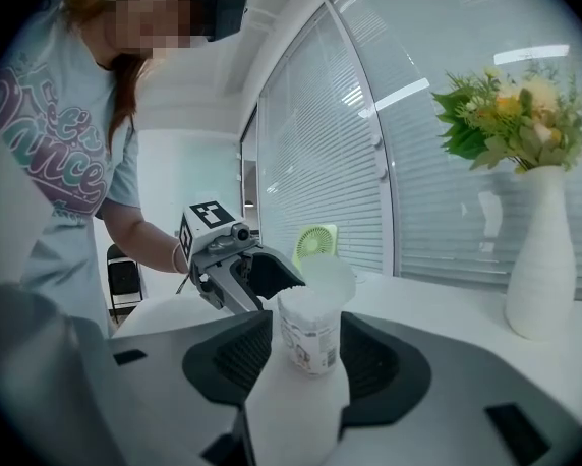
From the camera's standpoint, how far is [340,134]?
504mm

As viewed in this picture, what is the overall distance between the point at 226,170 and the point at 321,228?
83.59 inches

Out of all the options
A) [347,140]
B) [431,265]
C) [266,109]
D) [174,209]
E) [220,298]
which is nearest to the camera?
[220,298]

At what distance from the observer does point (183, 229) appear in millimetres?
201

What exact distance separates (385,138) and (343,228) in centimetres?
31.9

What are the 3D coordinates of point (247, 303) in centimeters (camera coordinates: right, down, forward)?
(-4.5, 7.2, 14.8)

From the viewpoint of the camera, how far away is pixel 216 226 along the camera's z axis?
0.205m

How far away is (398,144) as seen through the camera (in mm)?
323

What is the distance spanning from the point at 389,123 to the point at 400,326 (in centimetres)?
49.9

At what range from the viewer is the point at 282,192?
0.956m

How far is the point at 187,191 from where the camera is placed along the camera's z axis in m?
1.910

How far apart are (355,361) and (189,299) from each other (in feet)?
1.259

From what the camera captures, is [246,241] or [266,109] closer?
[246,241]

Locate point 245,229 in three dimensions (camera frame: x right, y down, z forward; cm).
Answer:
(-6.8, -0.6, 22.9)

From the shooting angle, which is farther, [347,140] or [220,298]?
[347,140]

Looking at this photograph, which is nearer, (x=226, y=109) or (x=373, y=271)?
(x=373, y=271)

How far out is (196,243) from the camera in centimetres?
18.2

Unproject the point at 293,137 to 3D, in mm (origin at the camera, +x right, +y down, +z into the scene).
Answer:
(7, -541, 803)

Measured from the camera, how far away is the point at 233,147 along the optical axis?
2.097 m

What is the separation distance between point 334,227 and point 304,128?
597mm

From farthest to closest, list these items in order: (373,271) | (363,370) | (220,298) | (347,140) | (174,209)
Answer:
(174,209) → (347,140) → (373,271) → (220,298) → (363,370)

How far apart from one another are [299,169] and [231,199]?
1.613 meters

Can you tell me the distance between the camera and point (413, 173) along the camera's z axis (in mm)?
301
